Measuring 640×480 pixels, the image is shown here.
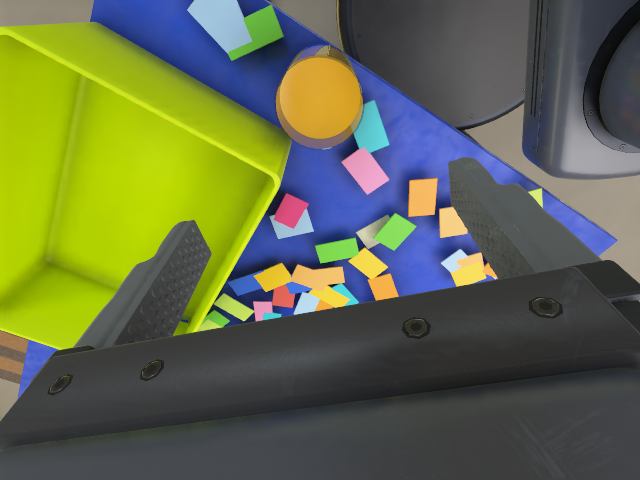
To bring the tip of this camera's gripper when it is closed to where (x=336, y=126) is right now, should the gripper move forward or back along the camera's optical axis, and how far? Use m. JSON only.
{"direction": "forward", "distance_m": 0.240}

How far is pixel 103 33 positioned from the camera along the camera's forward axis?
1.327ft

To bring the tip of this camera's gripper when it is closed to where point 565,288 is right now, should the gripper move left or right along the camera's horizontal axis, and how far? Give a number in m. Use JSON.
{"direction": "right", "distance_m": 0.041}

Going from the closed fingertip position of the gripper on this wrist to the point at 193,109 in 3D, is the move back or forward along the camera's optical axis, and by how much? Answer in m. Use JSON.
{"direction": "forward", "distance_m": 0.223}

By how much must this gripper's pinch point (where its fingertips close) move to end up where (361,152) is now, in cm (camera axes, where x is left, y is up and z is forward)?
(-5.7, 10.7, 32.8)

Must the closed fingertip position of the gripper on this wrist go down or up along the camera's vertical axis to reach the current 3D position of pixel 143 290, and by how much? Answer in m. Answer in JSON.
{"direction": "down", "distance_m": 0.030}

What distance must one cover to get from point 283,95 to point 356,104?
79 mm

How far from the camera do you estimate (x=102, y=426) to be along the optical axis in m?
0.060

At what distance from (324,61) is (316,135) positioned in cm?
7.6

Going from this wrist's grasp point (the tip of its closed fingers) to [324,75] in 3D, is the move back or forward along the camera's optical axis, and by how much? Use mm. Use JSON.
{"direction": "forward", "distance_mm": 212}

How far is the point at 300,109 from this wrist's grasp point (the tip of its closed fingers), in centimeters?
26.6

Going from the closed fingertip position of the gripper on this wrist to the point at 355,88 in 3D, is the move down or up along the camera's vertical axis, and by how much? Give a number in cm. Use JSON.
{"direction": "up", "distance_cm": 14.8}

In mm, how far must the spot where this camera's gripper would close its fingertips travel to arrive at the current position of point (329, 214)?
410

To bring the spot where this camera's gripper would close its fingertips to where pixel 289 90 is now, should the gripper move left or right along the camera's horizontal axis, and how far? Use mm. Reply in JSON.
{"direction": "left", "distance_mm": 32}

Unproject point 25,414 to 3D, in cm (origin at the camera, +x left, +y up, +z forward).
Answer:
(5.6, -3.3, 6.7)

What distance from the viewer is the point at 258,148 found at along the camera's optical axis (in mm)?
393

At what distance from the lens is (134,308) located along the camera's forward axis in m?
0.111

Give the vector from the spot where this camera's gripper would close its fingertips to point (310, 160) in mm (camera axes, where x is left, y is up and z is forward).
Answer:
(14, 104, 361)

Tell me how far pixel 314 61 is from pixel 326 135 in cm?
7.7

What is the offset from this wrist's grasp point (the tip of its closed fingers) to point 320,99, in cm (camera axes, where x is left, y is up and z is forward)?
(-0.1, 13.9, 22.5)
